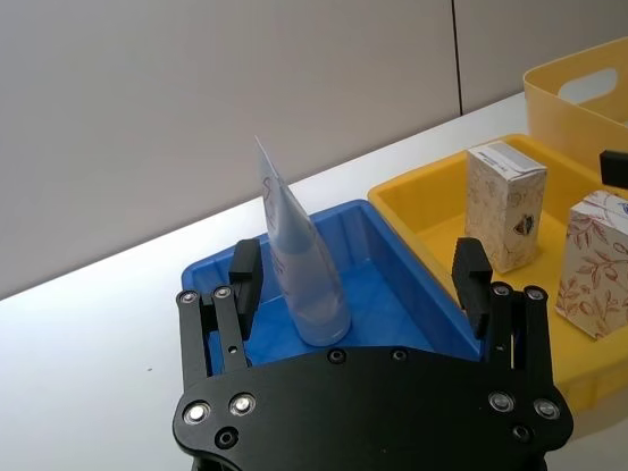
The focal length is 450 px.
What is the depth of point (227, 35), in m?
0.488
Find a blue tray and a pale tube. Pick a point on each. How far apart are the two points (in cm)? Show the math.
Blue tray: at (394, 261), depth ≈ 35.7 cm
Pale tube: at (295, 254), depth ≈ 30.3 cm
Difference in the image plane ≈ 7.4 cm
Depth difference = 35.7 - 30.3 = 5.4 cm
Total distance = √(difference in the image plane² + depth difference²) = √(7.4² + 5.4²) = 9.2 cm
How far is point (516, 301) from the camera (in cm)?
14.9
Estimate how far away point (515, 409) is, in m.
0.105
